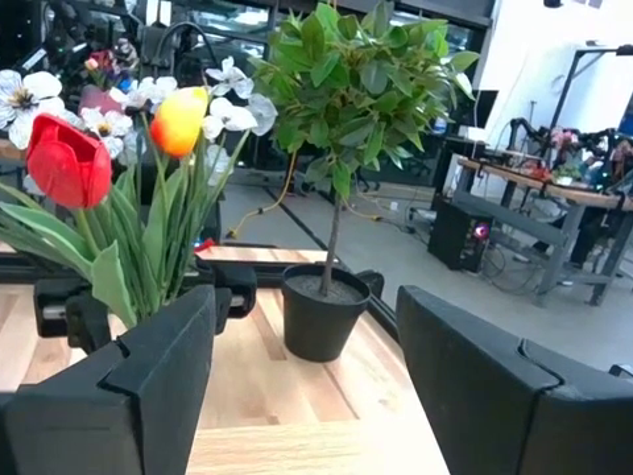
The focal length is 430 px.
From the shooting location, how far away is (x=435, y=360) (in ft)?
0.294

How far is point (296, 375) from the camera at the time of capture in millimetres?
541

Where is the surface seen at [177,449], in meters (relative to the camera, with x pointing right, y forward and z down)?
(-0.025, 0.075, 0.038)

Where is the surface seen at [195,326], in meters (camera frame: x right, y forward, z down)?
(-0.024, 0.083, 0.017)

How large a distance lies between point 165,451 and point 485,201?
4026mm

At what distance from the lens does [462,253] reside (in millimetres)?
3650

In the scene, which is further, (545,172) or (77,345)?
(545,172)

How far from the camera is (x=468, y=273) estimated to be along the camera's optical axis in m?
3.683

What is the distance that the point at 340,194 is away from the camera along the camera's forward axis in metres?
0.487

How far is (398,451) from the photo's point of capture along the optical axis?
25.4cm

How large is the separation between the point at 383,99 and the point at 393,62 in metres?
0.035

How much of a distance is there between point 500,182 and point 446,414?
4207 mm

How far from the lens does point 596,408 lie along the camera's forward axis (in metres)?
0.054

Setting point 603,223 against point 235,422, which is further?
point 603,223

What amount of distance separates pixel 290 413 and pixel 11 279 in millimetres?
457

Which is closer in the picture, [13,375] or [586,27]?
[13,375]

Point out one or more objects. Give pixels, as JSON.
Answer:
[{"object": "yellow tulip", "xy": [180, 122]}, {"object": "red tulip", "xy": [71, 161]}]

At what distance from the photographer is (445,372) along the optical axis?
86 millimetres
